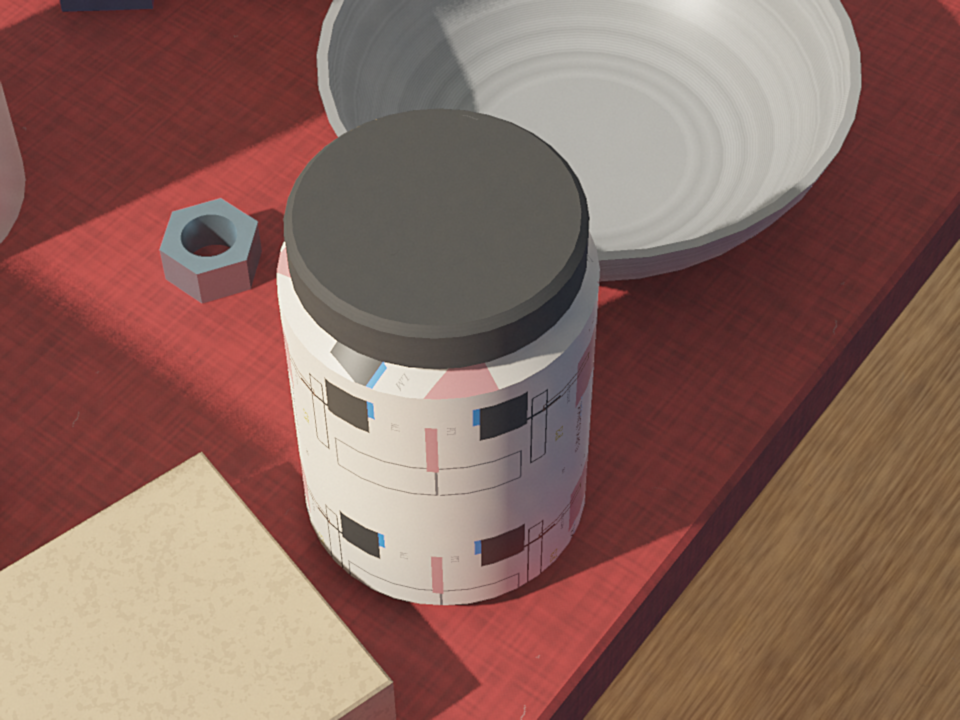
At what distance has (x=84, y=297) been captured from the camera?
1.892 ft

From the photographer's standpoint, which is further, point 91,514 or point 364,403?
point 91,514

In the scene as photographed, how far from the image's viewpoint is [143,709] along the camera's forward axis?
0.47 m

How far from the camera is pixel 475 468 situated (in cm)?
45.9

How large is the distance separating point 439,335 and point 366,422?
0.04 m

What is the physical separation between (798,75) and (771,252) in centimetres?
5.6

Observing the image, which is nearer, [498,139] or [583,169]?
[498,139]

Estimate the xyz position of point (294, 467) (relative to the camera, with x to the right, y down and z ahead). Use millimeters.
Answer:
(-51, 29, 540)

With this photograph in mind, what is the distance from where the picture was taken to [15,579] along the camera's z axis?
0.49 m

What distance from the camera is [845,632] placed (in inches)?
54.08

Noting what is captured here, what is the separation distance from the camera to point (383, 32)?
606mm

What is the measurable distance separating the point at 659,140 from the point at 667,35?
4.0 centimetres

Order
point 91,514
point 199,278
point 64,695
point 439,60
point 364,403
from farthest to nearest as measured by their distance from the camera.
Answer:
point 439,60 → point 199,278 → point 91,514 → point 64,695 → point 364,403

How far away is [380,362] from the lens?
43.6 cm

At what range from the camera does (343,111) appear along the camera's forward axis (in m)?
0.57

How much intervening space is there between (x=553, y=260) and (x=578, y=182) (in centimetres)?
2.5

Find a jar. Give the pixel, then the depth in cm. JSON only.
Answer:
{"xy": [440, 351], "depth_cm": 42.7}

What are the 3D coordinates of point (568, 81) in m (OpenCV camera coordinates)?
(0.028, -0.088, 0.624)
